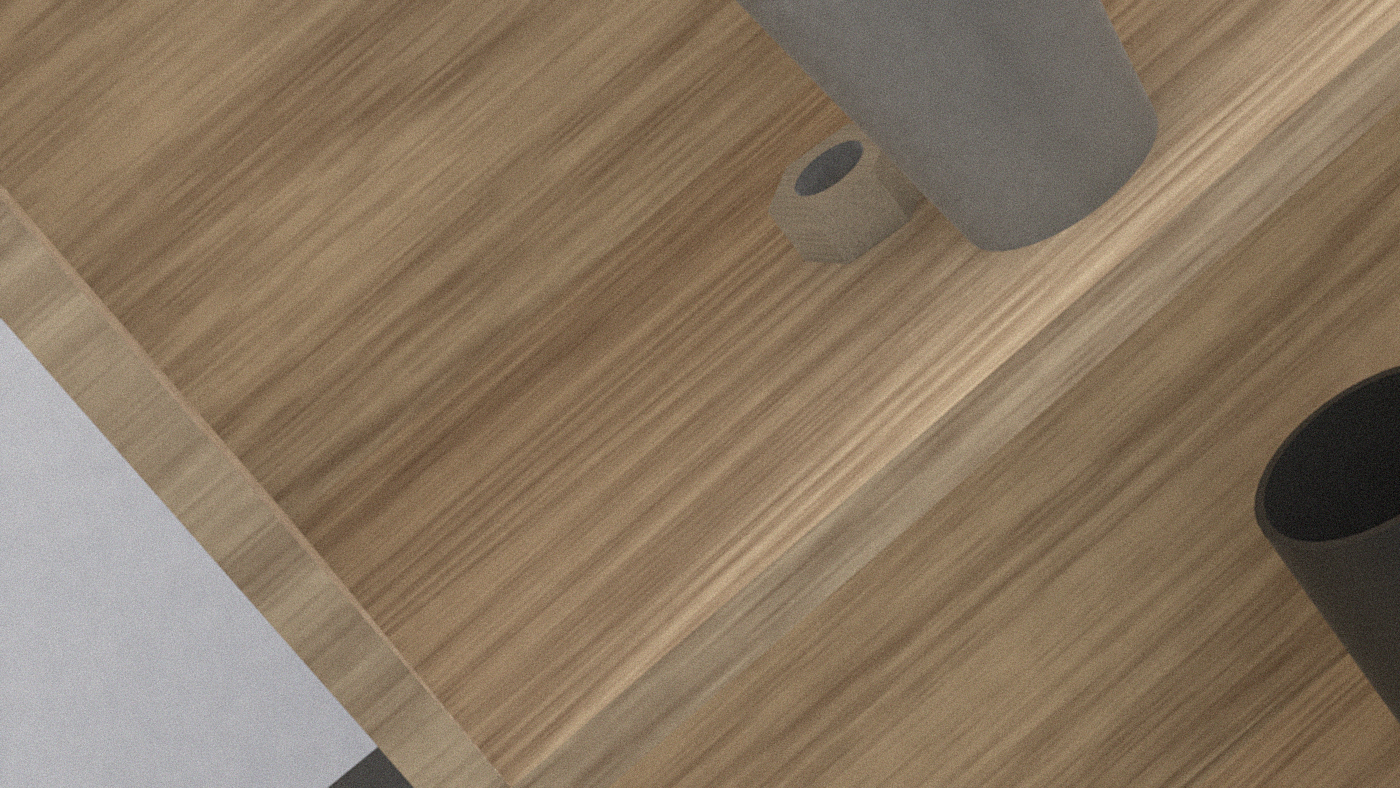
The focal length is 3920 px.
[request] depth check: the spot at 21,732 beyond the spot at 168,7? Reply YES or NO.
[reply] YES.
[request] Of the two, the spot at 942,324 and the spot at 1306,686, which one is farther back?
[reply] The spot at 1306,686.
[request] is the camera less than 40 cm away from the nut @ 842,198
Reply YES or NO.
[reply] NO.
